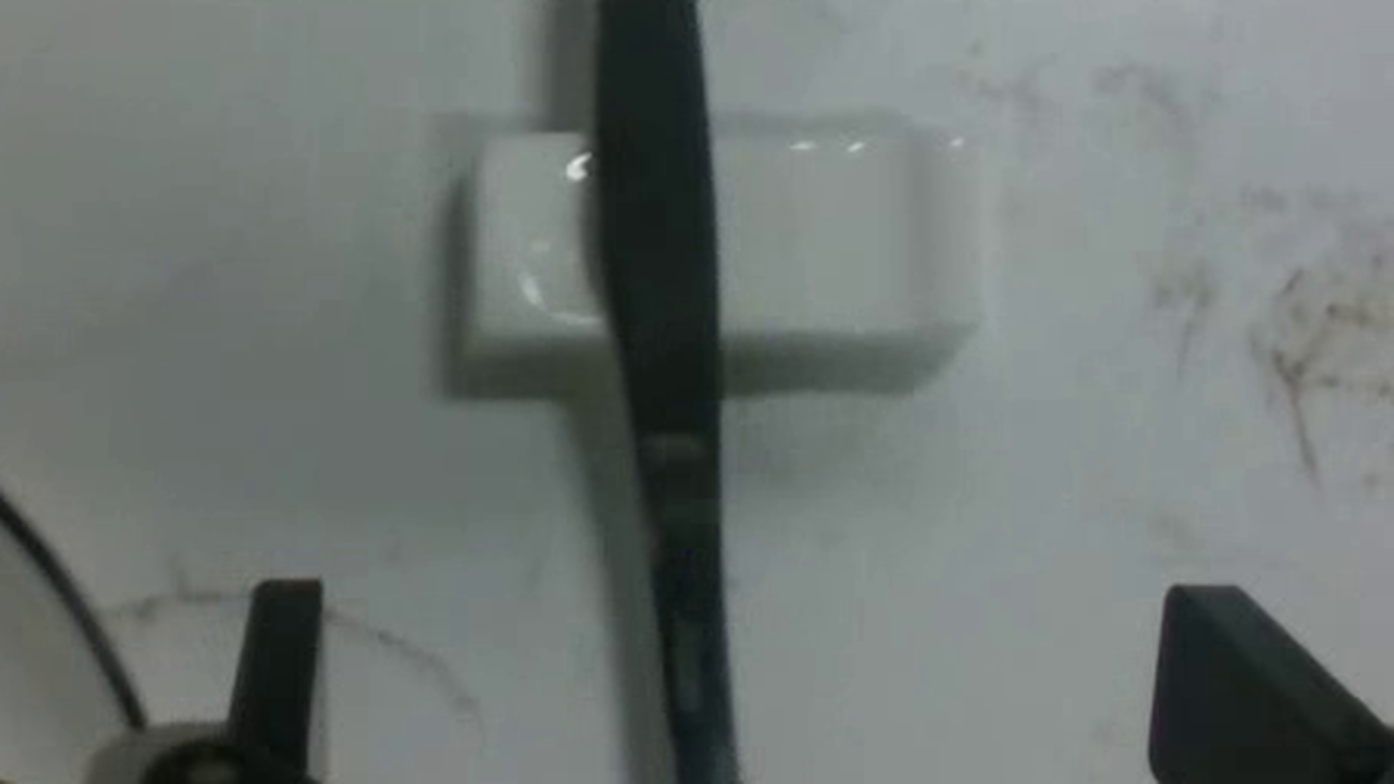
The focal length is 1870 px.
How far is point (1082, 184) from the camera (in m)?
0.288
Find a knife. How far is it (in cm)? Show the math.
Position in the image: (648, 144)
Endpoints: (611, 334), (716, 328)
Apparent span = √((716 − 611)² + (334 − 328)²) = 105 px
True span ≈ 1.5 cm
Depth = focal length × true span / apparent span = 1870 × 1.5 / 105 = 26.7 cm
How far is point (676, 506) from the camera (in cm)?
27.0
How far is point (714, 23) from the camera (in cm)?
29.4
